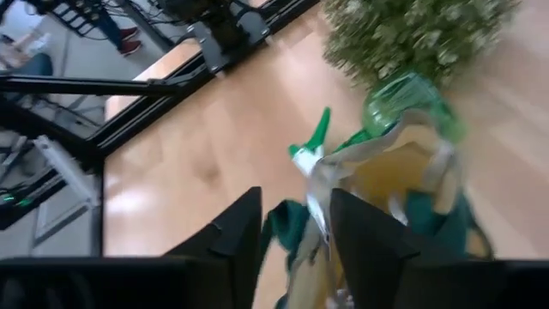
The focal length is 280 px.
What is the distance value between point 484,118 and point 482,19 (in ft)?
0.315

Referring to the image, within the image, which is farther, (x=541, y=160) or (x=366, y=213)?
(x=541, y=160)

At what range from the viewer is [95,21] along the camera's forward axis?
1531 mm

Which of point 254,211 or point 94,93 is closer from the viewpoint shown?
point 254,211

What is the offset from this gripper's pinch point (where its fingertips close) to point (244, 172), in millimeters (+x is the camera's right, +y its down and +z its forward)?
(-49, 8, 271)

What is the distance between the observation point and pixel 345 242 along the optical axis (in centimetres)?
9.0

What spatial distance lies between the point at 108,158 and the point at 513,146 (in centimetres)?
62.3

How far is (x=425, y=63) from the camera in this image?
256 mm

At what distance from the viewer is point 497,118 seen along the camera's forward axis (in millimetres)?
271

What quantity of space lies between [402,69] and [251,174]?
0.711ft

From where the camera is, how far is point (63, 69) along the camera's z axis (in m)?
3.124

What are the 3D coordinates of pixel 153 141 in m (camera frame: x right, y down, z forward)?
(-0.220, -0.022, 0.509)

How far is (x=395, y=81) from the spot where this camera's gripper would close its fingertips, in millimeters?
195

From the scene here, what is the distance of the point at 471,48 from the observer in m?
0.239

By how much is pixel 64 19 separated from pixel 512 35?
1.895 metres

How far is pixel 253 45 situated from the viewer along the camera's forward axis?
47.3cm

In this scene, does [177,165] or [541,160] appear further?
[177,165]

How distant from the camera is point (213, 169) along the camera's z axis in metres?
0.410

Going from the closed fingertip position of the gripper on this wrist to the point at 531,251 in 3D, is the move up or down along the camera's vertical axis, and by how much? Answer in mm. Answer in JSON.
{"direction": "down", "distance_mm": 58}

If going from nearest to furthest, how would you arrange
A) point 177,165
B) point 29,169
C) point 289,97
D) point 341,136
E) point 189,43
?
1. point 341,136
2. point 289,97
3. point 177,165
4. point 189,43
5. point 29,169

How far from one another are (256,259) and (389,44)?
249mm

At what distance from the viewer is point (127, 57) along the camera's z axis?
2.528m

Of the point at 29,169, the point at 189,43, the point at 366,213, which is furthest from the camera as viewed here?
the point at 29,169

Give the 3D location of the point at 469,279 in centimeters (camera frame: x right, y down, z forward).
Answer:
(3.0, 1.9, 4.2)

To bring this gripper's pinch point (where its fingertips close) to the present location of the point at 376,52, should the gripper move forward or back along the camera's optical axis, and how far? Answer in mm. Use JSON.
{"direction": "forward", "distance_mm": 165}

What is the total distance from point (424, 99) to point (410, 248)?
0.667 feet

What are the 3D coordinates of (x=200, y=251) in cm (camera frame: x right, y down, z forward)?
(-1.6, 2.1, 6.0)
